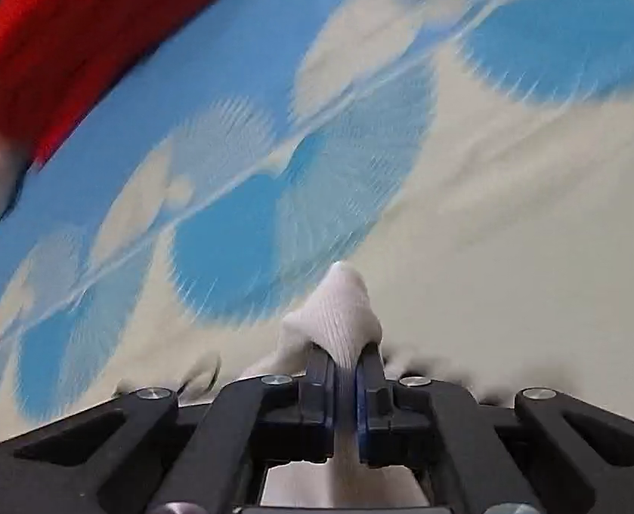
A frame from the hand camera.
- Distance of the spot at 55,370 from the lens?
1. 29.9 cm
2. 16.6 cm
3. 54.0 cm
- 3
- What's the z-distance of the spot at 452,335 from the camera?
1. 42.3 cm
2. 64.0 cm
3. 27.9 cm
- 3
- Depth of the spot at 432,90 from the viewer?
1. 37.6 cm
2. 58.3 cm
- 1
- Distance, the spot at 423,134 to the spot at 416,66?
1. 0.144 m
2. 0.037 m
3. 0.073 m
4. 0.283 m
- 3
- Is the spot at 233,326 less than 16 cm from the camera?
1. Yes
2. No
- 2
